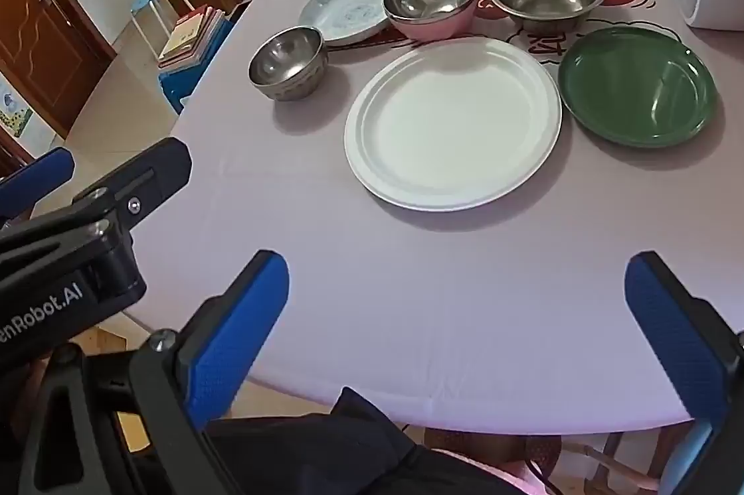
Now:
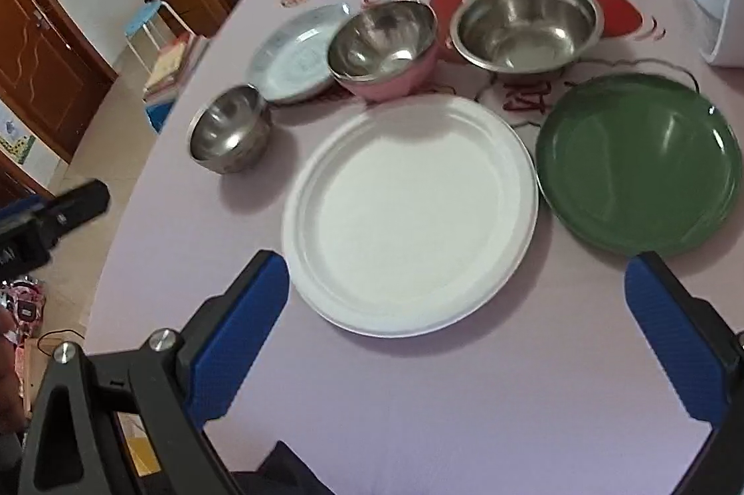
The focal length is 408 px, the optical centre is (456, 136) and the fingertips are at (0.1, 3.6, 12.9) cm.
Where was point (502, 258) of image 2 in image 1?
[535, 152]
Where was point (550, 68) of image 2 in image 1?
[570, 17]
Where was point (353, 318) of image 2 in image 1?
[411, 198]
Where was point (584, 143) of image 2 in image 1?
[596, 72]
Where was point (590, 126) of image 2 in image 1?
[599, 61]
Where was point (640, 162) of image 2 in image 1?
[639, 88]
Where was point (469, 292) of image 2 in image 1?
[508, 176]
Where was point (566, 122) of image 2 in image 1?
[582, 57]
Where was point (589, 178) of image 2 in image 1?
[600, 97]
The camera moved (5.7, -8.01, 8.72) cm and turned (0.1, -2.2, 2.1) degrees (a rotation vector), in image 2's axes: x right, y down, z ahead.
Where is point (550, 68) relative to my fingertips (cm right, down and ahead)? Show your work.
Match in image 1: (570, 17)
Lens distortion: too large to triangulate
Depth: about 34.5 cm
Right of the camera: about 8.1 cm
Down from the camera: about -5.9 cm
Offset = (right, down, depth) - fingertips = (8.1, -5.9, 34.5) - (0.1, 3.6, 12.9) = (8.0, -9.5, 21.6) cm
Would closing now pinch that exact spot? no
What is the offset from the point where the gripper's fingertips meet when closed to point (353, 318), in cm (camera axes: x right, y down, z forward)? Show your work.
Match in image 1: (411, 198)
Lens distortion: too large to triangulate
Depth: about 28.7 cm
Right of the camera: about -8.0 cm
Down from the camera: about 14.2 cm
Offset = (right, down, depth) - fingertips = (-8.0, 14.2, 28.7) - (0.1, 3.6, 12.9) = (-8.1, 10.6, 15.8) cm
Would closing now pinch that exact spot? no
